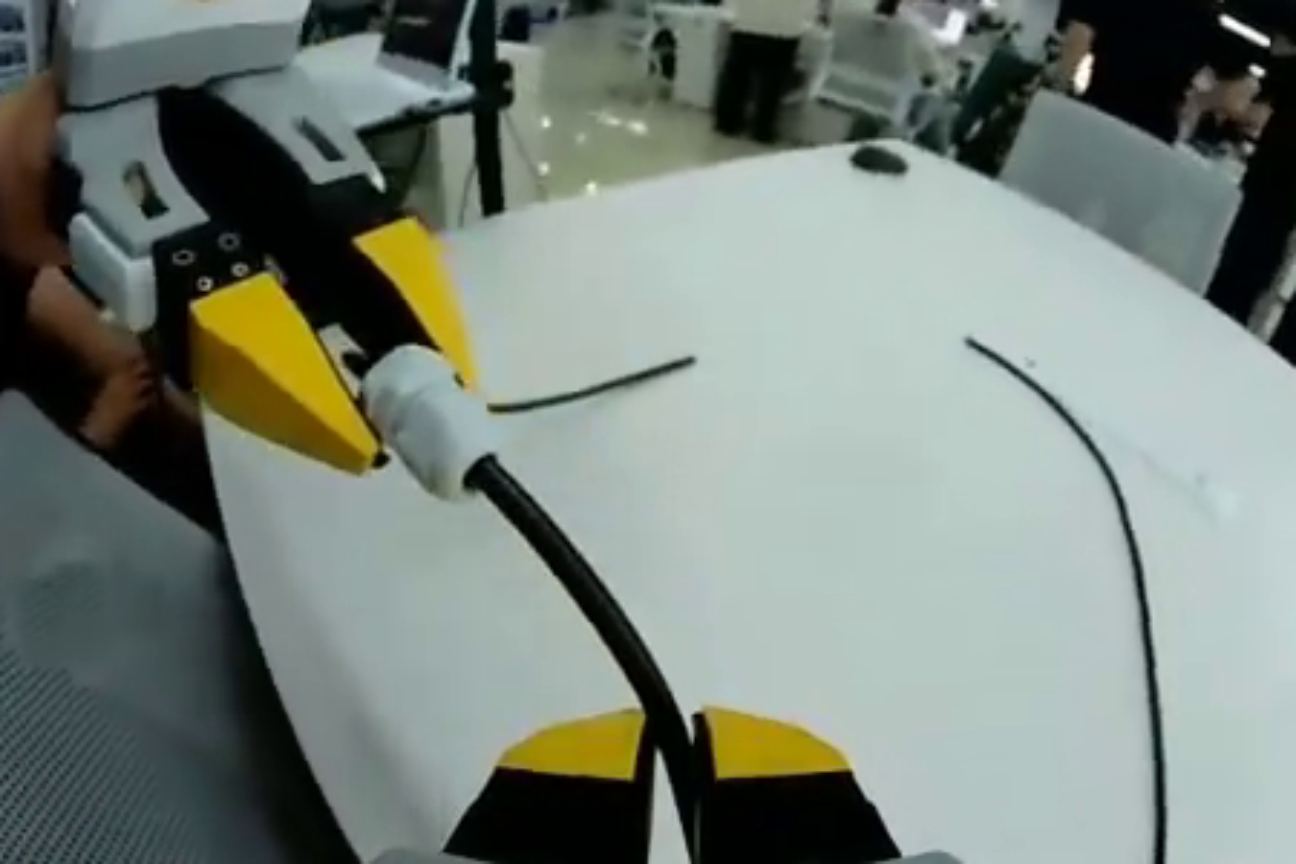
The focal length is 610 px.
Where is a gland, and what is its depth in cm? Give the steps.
Location: (427, 419)
Edge pixels: (395, 455), (463, 387)
Apparent size = √((463 - 395)² + (455 - 387)²) = 96 px
True size ≈ 1.8 cm
Depth = focal length · true size / apparent size = 610 · 1.8 / 96 = 11.4 cm
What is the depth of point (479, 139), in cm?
70.5
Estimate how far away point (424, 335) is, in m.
0.124
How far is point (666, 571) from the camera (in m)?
0.309
